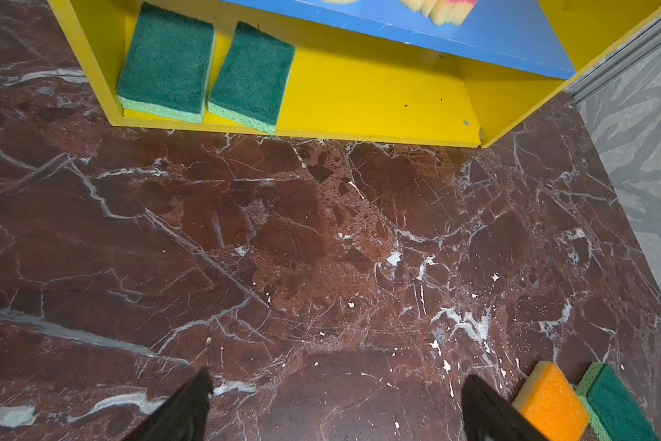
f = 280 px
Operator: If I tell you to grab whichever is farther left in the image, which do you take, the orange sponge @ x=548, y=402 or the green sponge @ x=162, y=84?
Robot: The green sponge
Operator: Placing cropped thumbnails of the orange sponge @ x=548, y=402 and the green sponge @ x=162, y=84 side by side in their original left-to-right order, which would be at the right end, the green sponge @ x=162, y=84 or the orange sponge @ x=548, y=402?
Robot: The orange sponge
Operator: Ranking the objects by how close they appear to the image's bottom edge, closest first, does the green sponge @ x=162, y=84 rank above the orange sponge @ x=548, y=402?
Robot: No
